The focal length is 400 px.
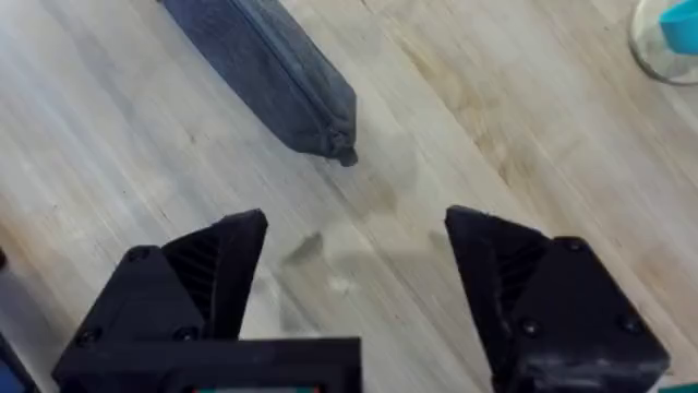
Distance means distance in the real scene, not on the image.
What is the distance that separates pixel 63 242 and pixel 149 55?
0.191 meters

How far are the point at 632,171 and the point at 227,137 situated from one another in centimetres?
38.8

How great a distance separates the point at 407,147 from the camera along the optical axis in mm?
379

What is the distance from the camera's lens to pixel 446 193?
1.237 ft

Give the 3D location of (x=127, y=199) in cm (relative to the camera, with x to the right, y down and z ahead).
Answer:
(-21.0, 0.8, 36.9)

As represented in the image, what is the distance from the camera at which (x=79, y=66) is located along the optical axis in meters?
0.376

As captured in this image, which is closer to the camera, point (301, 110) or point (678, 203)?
point (301, 110)

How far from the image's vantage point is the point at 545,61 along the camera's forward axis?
1.278ft

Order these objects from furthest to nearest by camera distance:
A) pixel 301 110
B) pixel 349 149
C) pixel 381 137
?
pixel 381 137, pixel 349 149, pixel 301 110

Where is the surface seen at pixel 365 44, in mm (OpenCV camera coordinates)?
(11, -142, 385)

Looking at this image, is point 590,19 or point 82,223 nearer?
point 82,223

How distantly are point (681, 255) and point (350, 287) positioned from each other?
1.036 feet

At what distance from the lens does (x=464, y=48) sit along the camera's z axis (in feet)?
1.273

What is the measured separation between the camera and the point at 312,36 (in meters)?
0.385

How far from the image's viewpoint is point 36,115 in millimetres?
371

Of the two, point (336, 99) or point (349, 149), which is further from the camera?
point (349, 149)

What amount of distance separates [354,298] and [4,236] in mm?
324

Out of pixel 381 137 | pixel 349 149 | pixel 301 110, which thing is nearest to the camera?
pixel 301 110

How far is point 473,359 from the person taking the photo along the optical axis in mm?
367

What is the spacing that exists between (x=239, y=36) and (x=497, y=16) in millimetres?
251

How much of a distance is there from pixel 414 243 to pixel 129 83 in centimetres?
30.9

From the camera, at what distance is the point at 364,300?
0.368 m

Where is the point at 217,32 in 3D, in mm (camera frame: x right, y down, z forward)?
(-109, -127, 319)
